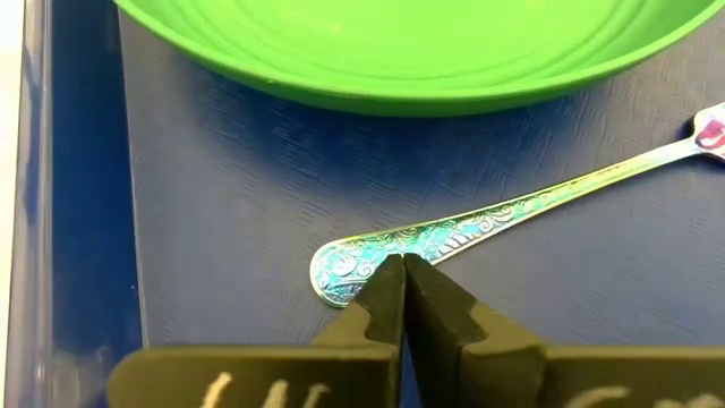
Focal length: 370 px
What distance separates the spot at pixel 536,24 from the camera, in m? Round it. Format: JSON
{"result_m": 0.13}
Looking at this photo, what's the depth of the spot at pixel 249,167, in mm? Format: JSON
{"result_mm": 121}
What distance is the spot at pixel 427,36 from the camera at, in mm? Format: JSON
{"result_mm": 131}
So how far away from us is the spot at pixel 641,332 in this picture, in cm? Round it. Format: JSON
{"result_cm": 10}
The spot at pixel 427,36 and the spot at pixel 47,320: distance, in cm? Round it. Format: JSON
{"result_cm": 14}
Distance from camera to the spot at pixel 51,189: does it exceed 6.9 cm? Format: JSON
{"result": true}
